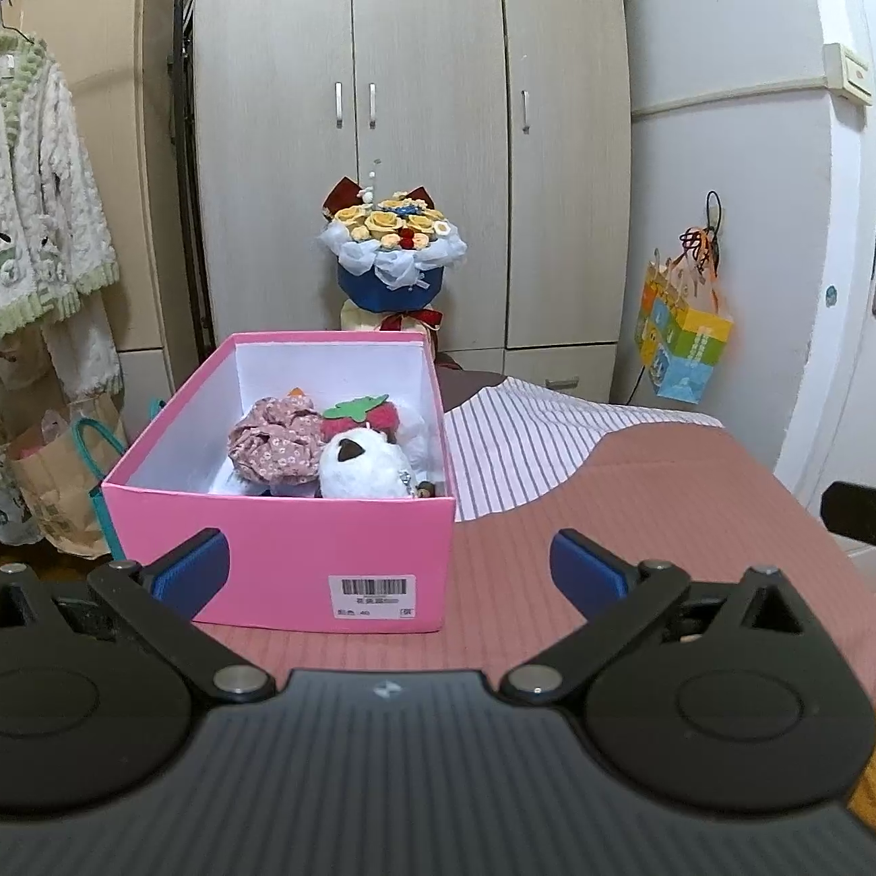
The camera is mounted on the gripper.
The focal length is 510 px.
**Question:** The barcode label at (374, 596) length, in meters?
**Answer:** That's around 0.05 meters.

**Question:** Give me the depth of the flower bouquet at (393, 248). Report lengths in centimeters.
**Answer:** I'd estimate 82 centimeters.

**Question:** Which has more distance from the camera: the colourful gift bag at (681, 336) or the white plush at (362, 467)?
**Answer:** Farther: the colourful gift bag

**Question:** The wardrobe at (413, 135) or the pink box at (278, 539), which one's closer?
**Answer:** Closer: the pink box

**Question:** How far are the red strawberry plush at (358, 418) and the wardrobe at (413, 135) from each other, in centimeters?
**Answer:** My estimate is 83 centimeters.

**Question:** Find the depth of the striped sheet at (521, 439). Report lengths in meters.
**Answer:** The striped sheet at (521, 439) sits about 0.51 meters away.

